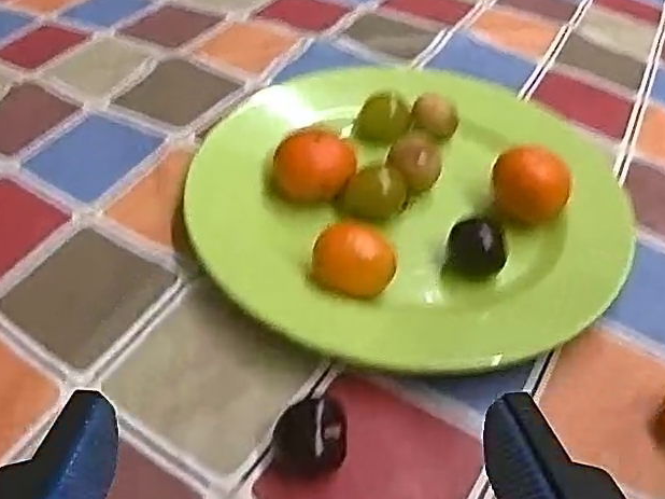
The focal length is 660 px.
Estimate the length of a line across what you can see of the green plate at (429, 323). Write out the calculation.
Actual size ≈ 21.4 cm
Opposite edges: (186, 183), (631, 257)
Apparent size = sqrt((631 - 186)^2 + (257 - 183)^2) = 451 px
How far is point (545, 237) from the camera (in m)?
0.31
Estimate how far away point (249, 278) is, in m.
0.27
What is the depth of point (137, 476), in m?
0.23
